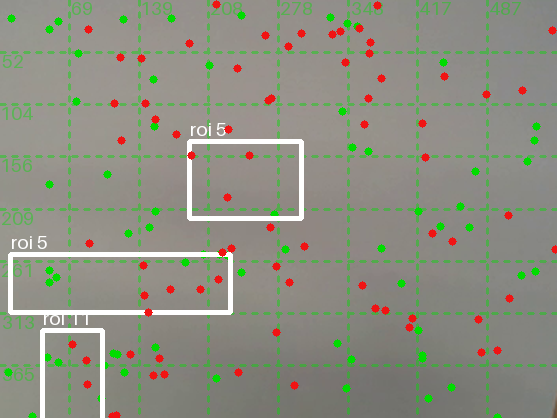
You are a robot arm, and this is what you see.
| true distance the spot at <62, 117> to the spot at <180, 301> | 118 mm |
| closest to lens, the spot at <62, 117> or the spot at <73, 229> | the spot at <73, 229> |
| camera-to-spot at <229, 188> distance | 274 mm |
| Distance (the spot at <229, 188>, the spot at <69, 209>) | 69 mm |
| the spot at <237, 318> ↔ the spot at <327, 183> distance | 80 mm |
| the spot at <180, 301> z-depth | 236 mm |
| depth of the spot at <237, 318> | 234 mm |
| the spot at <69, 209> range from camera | 257 mm |
